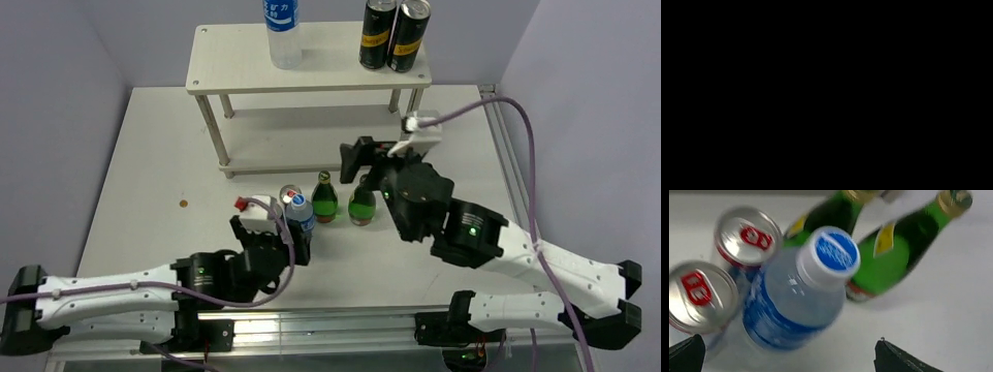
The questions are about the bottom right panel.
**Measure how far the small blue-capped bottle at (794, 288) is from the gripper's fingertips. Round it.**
approx. 4 cm

